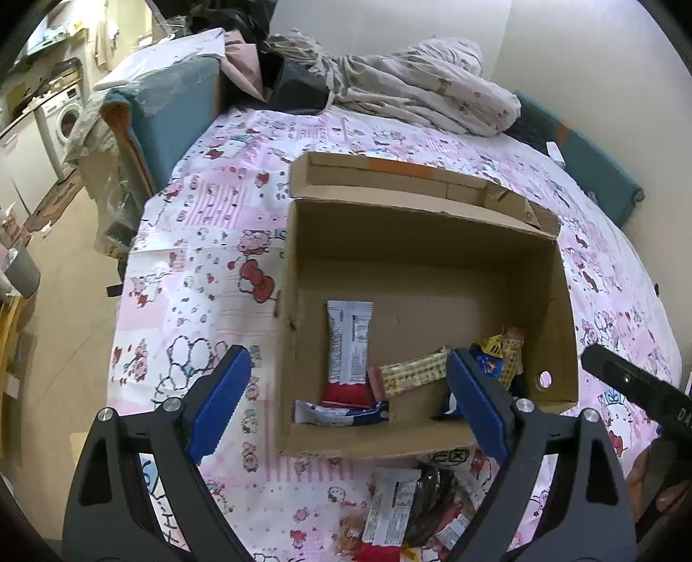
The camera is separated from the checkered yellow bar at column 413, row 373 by 25 cm.
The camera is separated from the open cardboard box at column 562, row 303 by 22 cm.
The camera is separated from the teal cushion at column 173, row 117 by 35 cm.
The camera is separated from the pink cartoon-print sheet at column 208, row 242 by 34 cm.
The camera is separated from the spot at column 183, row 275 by 30 cm.
